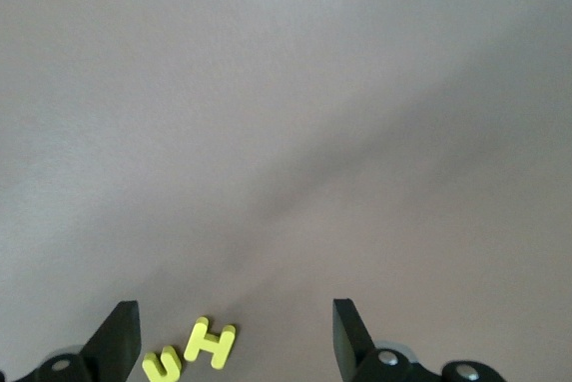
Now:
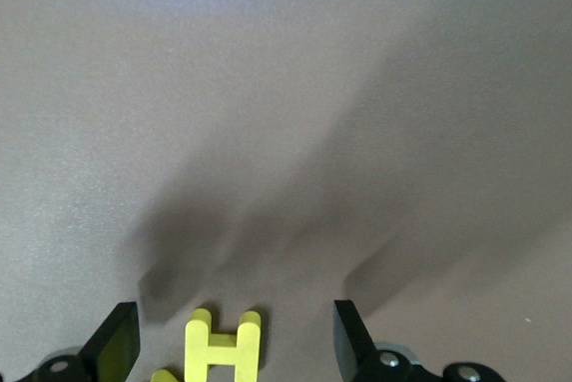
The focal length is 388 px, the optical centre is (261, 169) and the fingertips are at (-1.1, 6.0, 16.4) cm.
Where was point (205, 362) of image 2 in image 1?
[198, 347]
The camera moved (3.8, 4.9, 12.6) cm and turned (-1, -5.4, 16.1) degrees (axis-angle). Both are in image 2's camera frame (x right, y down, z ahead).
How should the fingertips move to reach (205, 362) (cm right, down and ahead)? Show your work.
Same point in image 1: (198, 347)
Lens distortion: small
Without the rotation = (198, 347) rotated by (1, 5.4, -16.1) degrees = (285, 343)
Shift in x = 285 - 205 = 80 px
Pixels from centre = 285 - 261 = 24 px
Depth = (focal length * move right - pixels from centre * move ahead) / shift = (388 * 3.8 - 24 * 12.6) / 80 = (1474.4 - 302.4) / 80 = 1172 / 80 = 14.7 cm
Right of the camera = (x - centre x) * depth / focal length = (205 - 261) * 14.7 / 388 = -2.1 cm
Down from the camera = (y - centre y) * depth / focal length = (362 - 169) * 14.7 / 388 = 7.3 cm
Offset = (right, down, depth) - fingertips = (-2.1, 7.3, 14.7) - (-1.1, 6.0, 16.4) = (-1.0, 1.3, -1.7) cm
Would closing now pinch that exact spot? maybe
